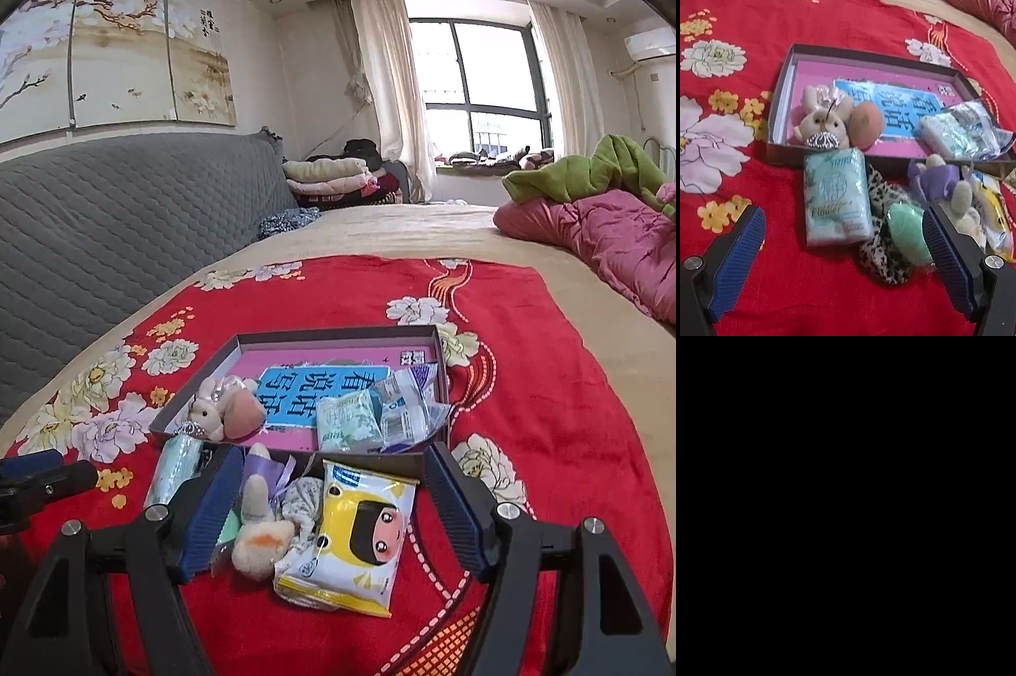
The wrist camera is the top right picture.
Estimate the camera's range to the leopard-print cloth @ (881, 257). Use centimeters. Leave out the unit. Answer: 19.9
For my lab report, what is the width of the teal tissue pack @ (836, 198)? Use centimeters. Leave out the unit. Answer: 5.5
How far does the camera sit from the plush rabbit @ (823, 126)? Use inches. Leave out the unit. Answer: 10.1
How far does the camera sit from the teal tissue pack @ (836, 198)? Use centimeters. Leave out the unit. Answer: 20.7
